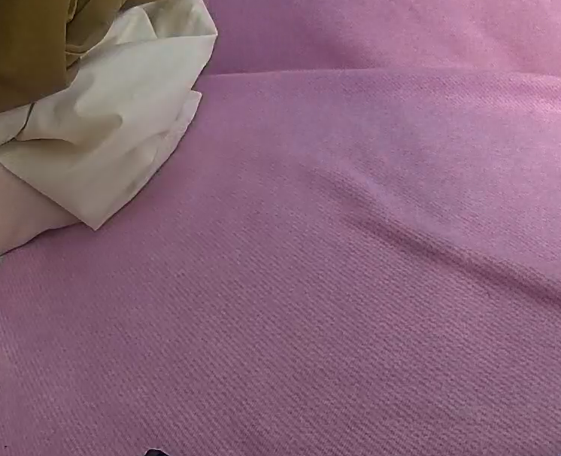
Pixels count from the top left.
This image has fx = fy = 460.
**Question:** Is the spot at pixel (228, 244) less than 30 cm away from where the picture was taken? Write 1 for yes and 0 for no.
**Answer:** 1

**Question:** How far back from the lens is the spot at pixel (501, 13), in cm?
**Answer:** 28 cm

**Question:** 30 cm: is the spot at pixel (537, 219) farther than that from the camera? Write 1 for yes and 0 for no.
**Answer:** 0

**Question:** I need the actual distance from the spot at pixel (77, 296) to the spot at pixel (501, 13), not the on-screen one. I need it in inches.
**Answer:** 12 in

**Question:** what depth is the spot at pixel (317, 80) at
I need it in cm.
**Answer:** 26 cm

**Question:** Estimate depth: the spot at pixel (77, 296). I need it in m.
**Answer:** 0.17 m

